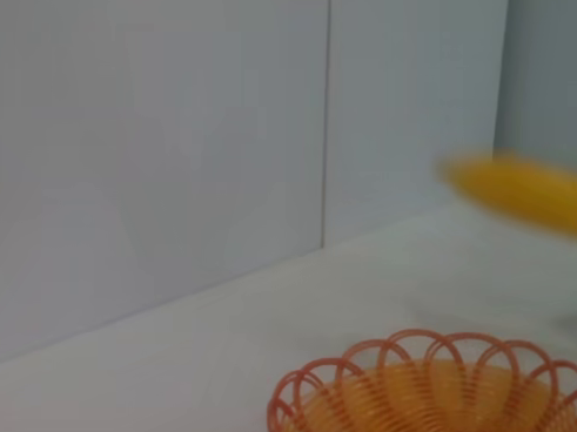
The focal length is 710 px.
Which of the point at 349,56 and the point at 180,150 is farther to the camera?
the point at 349,56

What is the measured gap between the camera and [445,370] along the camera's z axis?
405 mm

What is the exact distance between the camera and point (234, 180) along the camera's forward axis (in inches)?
24.30

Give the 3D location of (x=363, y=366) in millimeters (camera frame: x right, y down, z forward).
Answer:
(50, 102, 481)

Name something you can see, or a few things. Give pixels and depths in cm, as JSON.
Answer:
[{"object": "panelled white wall", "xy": [126, 132], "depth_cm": 52.2}]

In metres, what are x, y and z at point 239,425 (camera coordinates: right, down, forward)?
(-0.028, 0.121, 0.408)

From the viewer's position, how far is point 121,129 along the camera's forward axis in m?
0.52

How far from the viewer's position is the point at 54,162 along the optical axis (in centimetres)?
48.1

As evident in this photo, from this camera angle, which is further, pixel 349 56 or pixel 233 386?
pixel 349 56

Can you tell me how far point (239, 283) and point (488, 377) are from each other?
28.1 centimetres

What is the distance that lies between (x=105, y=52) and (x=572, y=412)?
366mm

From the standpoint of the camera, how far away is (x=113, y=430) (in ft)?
1.31

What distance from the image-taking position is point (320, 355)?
1.629ft

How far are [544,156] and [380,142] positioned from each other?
0.30 meters

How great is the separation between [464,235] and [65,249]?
45.2 cm

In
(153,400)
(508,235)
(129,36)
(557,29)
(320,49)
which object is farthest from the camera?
(557,29)

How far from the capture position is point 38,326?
49.6 cm

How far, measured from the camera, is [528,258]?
2.333 feet
